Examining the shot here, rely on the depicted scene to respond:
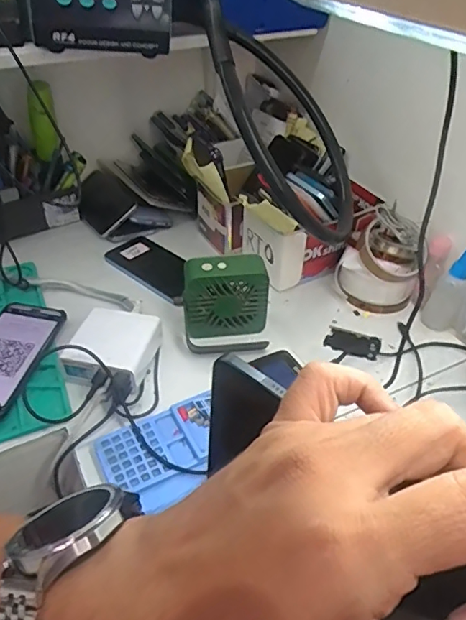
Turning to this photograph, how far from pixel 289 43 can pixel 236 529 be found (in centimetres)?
70.7

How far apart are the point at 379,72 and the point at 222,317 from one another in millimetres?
417

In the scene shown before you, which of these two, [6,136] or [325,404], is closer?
[325,404]

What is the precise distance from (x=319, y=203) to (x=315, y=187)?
25 mm

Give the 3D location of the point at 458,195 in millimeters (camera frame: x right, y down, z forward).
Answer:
(268, -136, 604)

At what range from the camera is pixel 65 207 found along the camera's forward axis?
0.795 meters

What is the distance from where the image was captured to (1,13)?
1.747 ft

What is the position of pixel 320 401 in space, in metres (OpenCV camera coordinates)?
(0.034, 0.036, 0.202)

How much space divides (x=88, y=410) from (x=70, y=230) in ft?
1.221

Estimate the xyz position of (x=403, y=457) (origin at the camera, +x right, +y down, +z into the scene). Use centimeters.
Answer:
(5.4, 4.7, 16.5)

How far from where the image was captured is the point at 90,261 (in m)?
0.746

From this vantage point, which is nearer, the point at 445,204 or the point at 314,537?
the point at 314,537

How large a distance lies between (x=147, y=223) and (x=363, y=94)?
370 millimetres

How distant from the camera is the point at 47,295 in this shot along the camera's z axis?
0.680 meters

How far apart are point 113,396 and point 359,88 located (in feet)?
1.788

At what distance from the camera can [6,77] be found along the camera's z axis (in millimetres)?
594

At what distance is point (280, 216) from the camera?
2.017 feet

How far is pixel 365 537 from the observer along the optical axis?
0.451ft

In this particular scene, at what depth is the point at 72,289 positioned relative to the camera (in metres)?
0.684

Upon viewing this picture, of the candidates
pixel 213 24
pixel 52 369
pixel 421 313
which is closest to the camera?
pixel 213 24

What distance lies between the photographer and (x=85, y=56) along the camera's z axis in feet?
1.943

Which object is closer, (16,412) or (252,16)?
(16,412)

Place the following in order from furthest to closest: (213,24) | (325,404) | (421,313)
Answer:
(421,313)
(213,24)
(325,404)
